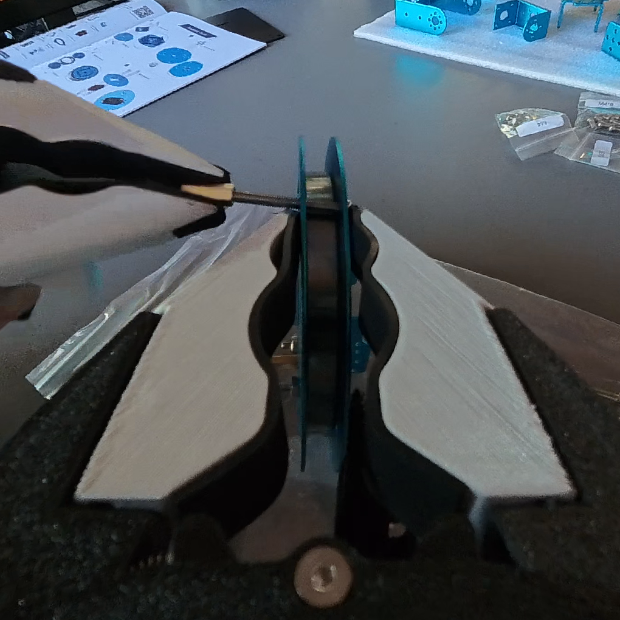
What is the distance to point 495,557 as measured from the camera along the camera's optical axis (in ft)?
0.210

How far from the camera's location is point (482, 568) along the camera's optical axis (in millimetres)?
55

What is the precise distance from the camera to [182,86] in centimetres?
46.4

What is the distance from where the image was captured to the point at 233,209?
0.330 metres

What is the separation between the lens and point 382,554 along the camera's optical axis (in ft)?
0.610

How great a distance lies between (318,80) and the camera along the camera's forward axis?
434 mm

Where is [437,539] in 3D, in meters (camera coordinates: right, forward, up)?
(0.015, 0.060, -0.027)

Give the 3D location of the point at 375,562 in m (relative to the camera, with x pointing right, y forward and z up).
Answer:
(0.007, 0.056, -0.027)

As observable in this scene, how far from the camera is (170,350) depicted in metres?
0.088

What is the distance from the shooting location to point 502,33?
0.429 metres

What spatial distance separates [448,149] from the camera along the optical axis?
334 millimetres
